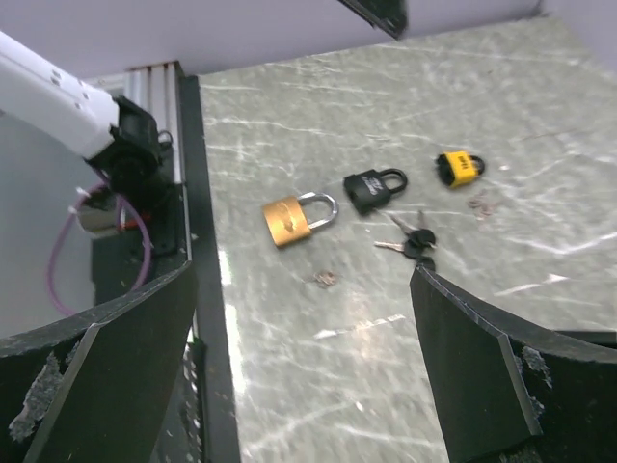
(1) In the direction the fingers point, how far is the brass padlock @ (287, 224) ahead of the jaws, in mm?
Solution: 247
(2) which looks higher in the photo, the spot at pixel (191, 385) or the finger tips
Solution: the finger tips
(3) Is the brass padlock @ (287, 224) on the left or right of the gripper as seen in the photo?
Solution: left
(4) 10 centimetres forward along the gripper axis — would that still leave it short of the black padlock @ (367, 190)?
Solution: yep
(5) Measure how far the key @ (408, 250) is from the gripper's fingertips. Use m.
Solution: 0.369
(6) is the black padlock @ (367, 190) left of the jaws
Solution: nope
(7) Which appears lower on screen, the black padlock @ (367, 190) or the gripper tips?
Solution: the gripper tips
